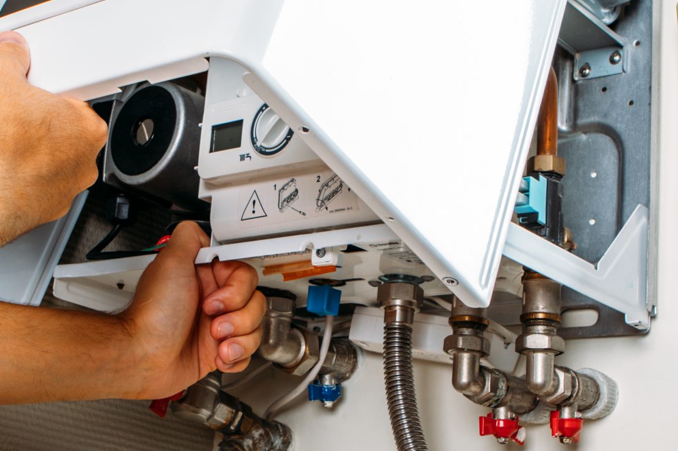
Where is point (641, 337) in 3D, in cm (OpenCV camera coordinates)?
(28, 10, 96)

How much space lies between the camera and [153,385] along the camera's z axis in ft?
3.15

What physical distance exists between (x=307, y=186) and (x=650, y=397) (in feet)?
1.29

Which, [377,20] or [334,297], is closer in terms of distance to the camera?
[377,20]

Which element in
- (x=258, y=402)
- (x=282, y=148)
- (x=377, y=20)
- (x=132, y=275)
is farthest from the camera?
(x=258, y=402)

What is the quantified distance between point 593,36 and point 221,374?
1.80ft

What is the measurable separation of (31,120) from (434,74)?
0.91 feet

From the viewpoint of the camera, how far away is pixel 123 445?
1.17 meters

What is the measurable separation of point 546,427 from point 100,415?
502 millimetres

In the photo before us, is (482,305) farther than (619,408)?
No

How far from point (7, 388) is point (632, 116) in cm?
65

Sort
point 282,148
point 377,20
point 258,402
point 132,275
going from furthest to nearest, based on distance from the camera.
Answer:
point 258,402 → point 132,275 → point 282,148 → point 377,20

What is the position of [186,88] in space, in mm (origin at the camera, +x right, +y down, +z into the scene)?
(-148, -132, 956)

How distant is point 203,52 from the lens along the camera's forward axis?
1.86 feet

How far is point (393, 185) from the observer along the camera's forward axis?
627 mm

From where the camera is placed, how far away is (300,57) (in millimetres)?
581

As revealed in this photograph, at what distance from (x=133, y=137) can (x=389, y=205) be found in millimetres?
369

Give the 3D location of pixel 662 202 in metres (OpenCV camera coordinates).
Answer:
(0.30, -0.02, 0.98)

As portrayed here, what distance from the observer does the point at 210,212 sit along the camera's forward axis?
2.93ft

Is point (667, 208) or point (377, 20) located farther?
point (667, 208)

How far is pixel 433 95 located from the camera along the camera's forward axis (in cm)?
68

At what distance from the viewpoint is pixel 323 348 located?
1.06 metres

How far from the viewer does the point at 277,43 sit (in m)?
0.57
